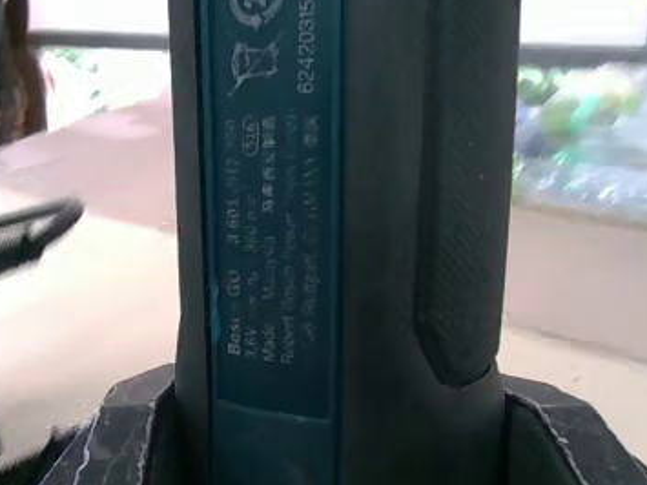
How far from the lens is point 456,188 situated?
2.65 inches

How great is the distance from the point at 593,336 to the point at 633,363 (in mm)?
27

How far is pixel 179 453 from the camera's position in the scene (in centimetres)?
7.5

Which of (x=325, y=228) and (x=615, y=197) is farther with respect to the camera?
(x=615, y=197)

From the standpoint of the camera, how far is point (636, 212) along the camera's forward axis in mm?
472

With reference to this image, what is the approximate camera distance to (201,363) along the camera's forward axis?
7.1cm

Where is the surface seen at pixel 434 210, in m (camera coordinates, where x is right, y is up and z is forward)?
(0.010, 0.003, 0.067)

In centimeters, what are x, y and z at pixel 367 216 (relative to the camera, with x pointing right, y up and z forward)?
(0.4, 0.2, 6.5)

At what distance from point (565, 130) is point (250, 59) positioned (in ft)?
1.665

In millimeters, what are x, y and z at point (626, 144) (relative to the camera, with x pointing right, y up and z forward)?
(209, 66, 513)

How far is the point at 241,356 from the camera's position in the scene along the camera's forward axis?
2.70 inches

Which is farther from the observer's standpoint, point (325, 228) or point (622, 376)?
point (622, 376)

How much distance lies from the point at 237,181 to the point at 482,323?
0.090ft

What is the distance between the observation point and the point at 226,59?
6.6 centimetres

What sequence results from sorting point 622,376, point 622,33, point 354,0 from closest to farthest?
1. point 354,0
2. point 622,376
3. point 622,33

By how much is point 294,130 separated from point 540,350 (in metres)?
0.316

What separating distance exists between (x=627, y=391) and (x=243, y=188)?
30.1 cm

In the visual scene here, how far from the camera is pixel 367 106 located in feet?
0.210

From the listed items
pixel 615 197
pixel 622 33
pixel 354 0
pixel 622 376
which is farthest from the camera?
pixel 622 33

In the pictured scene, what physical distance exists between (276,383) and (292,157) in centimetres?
2.1

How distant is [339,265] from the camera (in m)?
0.065

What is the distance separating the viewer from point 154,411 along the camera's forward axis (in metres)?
0.072
